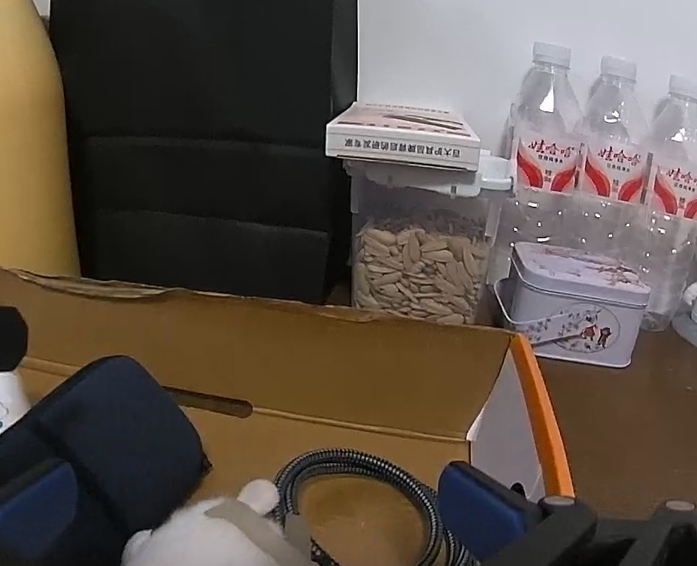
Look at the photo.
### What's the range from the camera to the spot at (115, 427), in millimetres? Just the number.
201

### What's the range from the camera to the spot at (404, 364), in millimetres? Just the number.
277

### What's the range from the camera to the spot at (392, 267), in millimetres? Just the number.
402

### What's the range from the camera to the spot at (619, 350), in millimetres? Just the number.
384

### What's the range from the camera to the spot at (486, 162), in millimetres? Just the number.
372

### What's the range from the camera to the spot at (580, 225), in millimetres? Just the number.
441

